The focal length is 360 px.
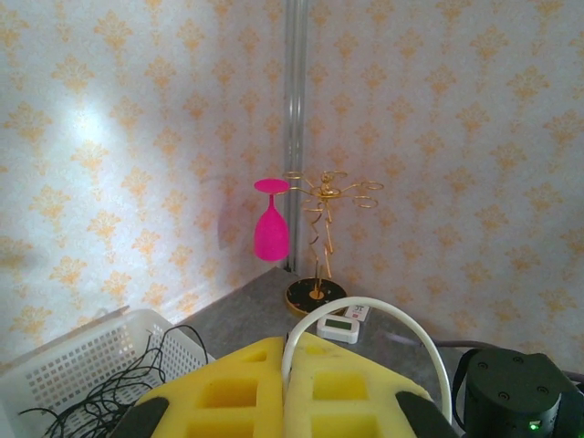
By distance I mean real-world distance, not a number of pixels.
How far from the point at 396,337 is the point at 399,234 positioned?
0.23 m

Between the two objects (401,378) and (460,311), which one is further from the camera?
(460,311)

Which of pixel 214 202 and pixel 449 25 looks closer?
pixel 449 25

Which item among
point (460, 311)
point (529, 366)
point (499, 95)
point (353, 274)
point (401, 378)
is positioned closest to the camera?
point (401, 378)

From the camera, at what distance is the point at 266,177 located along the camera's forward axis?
91.5 cm

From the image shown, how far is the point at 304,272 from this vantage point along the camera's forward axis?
3.521 feet

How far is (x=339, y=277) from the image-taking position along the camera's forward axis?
99.4 cm

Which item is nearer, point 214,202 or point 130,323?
point 130,323

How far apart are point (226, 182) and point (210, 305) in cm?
30.4

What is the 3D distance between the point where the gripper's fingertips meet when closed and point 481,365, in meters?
0.24

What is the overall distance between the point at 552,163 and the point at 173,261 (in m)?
0.74

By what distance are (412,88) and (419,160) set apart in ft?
0.47

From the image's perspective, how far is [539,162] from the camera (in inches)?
24.16

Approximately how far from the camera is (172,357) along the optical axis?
639 millimetres

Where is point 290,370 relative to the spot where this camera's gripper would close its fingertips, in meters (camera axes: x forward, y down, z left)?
(-0.022, -0.005, 0.001)

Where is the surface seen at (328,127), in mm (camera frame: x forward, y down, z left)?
(865, -223, -97)

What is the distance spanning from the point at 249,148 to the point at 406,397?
81.3cm

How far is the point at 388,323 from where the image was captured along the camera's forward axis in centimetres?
82.8

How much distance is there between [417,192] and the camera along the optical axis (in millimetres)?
772

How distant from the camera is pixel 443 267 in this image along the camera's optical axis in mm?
784

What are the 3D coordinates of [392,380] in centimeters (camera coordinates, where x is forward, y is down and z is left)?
(6.6, 3.0, -1.9)

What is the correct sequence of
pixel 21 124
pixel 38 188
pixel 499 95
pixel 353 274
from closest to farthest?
pixel 21 124, pixel 38 188, pixel 499 95, pixel 353 274

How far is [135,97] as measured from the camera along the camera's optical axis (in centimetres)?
60.6

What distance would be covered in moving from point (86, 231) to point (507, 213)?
2.495ft

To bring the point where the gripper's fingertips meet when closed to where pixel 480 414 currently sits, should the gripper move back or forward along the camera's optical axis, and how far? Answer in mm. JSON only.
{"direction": "forward", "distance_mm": 158}

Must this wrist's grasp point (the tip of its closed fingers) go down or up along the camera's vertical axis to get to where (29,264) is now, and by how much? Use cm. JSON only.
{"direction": "down", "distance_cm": 3.4}

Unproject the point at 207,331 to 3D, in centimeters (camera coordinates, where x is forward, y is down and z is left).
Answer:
(79.3, 24.8, 17.7)
